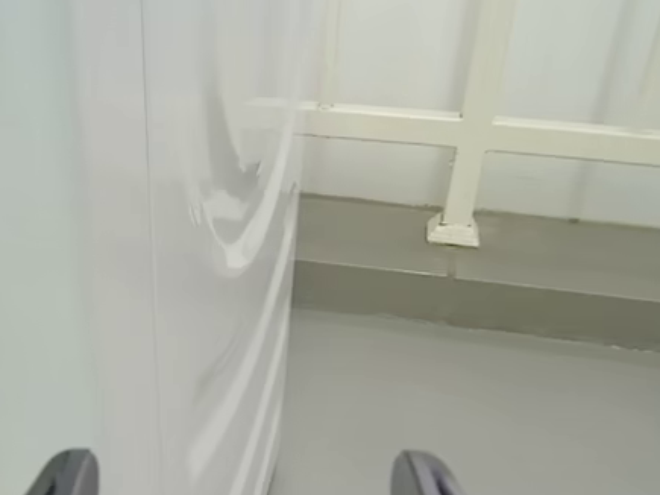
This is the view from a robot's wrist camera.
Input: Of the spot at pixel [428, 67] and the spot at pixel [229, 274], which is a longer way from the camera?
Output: The spot at pixel [428, 67].
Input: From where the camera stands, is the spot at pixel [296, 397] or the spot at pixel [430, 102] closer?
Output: The spot at pixel [296, 397].
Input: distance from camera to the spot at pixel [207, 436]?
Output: 14.1 inches.
